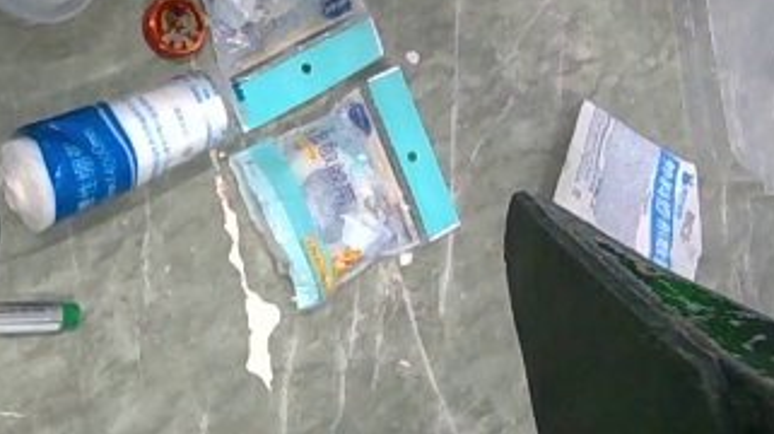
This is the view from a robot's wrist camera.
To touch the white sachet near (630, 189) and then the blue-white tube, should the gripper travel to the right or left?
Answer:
left
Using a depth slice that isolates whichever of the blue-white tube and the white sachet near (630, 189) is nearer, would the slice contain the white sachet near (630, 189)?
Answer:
no
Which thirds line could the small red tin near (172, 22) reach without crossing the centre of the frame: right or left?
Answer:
left
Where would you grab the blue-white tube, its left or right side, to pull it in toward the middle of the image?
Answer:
right
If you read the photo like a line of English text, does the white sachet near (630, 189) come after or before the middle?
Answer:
after
